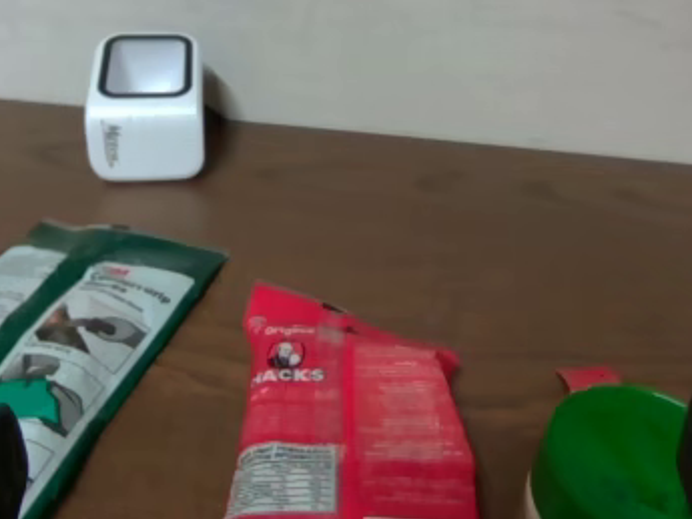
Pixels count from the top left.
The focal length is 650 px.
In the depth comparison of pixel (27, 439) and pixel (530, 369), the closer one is pixel (27, 439).
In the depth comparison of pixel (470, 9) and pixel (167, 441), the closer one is pixel (167, 441).
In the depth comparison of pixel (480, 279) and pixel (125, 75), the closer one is pixel (480, 279).
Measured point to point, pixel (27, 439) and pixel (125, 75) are 31.5cm apart.
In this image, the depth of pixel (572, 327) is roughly 39.2cm.
